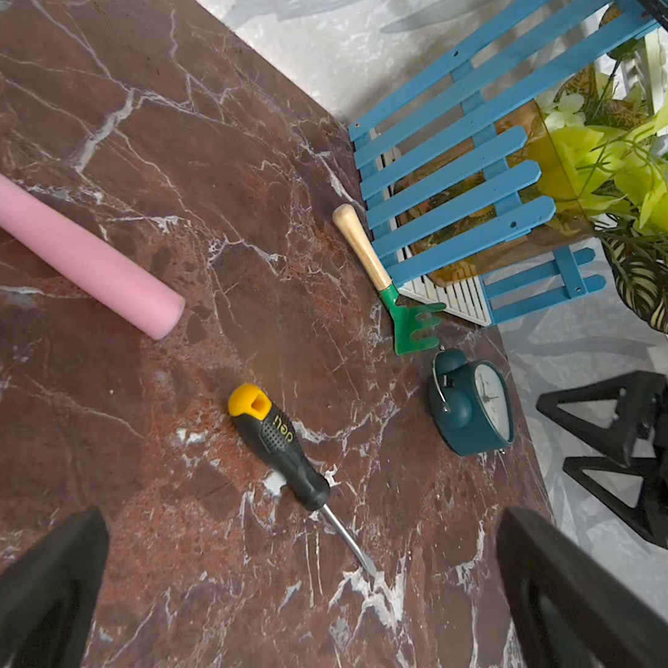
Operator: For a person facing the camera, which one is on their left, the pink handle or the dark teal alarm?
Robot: the dark teal alarm
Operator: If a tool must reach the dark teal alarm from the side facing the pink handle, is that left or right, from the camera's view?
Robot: left
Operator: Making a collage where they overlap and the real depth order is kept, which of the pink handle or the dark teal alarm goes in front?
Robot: the pink handle
